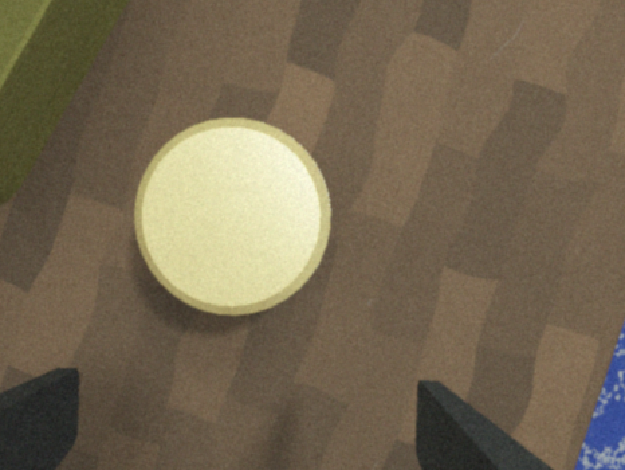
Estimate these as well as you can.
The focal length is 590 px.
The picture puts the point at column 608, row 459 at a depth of 43.6 inches.
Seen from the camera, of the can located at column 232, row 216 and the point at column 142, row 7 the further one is the point at column 142, row 7.
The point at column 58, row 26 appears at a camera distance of 10.6 inches.
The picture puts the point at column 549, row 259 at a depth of 12.8 inches.
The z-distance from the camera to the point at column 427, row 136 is 12.7 inches.
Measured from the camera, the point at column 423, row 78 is 12.6 inches away.
